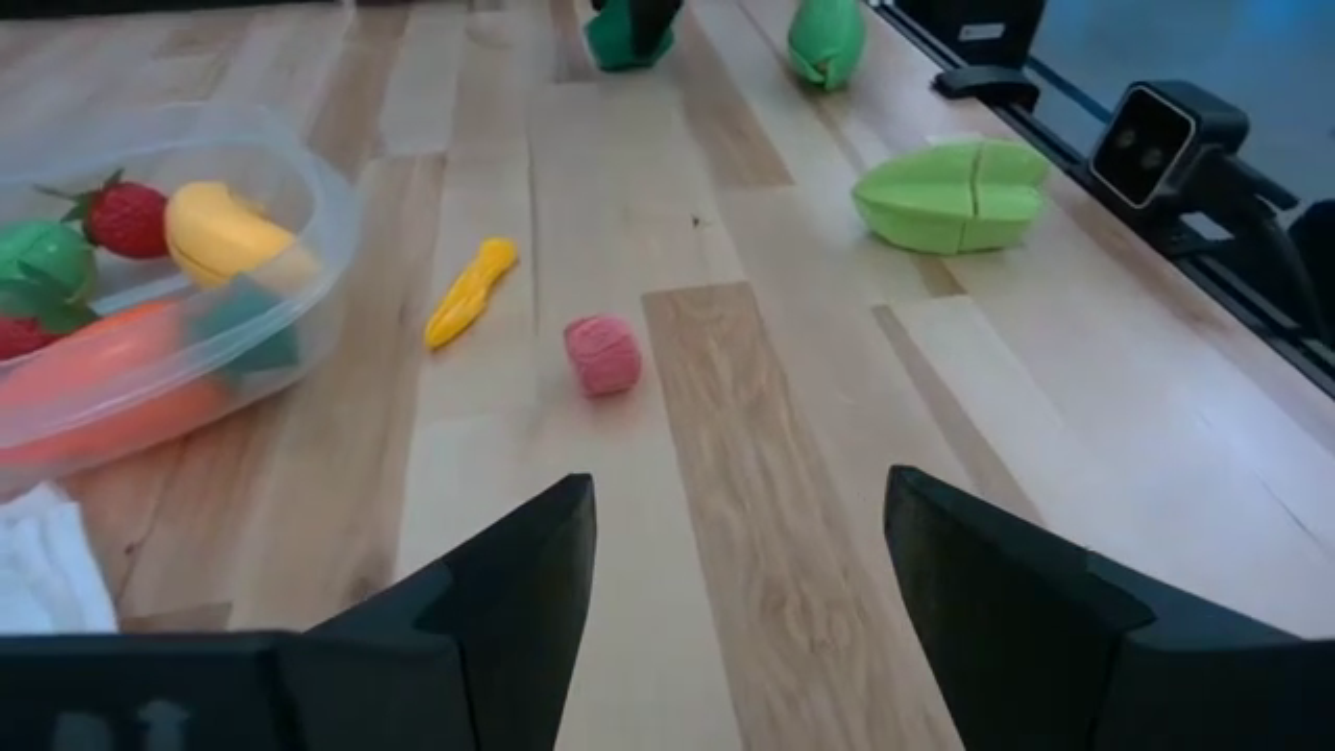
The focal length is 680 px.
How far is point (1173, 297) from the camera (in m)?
0.286
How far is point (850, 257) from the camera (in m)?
0.306
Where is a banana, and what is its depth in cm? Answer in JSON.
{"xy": [224, 238], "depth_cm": 25.5}
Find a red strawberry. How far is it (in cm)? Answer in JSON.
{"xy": [117, 209], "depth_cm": 27.8}
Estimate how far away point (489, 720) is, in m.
0.064
